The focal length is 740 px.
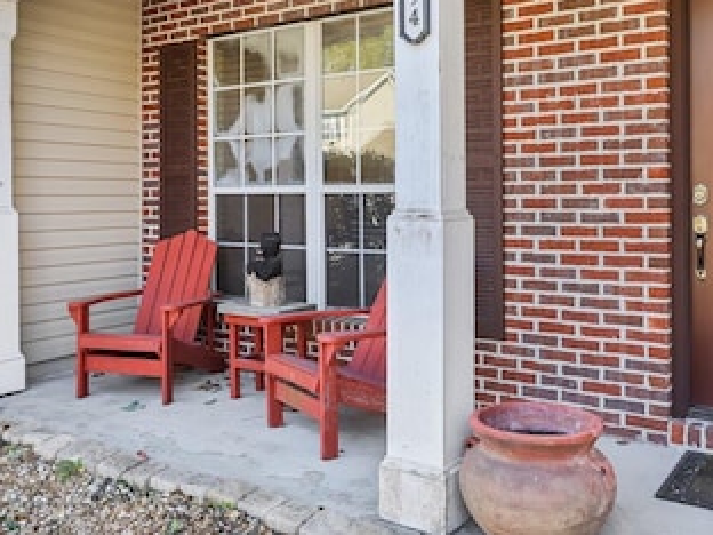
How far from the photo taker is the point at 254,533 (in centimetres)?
261

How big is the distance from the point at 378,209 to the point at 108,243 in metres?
2.04

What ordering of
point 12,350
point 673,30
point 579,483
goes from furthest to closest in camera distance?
point 12,350, point 673,30, point 579,483

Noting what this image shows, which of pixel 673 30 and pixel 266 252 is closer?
pixel 673 30

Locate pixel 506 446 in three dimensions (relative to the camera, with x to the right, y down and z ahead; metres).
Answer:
(0.45, 0.53, 2.31)

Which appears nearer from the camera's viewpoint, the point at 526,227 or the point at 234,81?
the point at 526,227

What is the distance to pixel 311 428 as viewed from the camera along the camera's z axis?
356 centimetres

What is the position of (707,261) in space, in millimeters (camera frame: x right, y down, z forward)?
(1477, -32, 3128)

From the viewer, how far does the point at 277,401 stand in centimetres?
356

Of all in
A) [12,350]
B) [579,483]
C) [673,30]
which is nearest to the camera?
[579,483]

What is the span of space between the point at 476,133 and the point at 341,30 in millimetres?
1216

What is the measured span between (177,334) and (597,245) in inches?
94.5

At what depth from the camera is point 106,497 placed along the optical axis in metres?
2.94

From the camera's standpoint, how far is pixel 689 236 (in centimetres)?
314

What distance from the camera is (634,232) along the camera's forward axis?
3.14 metres

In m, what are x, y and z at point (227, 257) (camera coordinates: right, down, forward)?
(-0.83, -0.08, 4.85)

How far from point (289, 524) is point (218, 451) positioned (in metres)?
0.80

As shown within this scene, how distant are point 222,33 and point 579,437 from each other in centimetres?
347

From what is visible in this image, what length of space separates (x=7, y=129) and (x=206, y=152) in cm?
121

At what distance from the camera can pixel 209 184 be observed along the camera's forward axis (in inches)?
192

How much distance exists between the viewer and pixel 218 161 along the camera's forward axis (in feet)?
15.9

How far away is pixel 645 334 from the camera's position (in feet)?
10.3

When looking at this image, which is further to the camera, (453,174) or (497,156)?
(497,156)
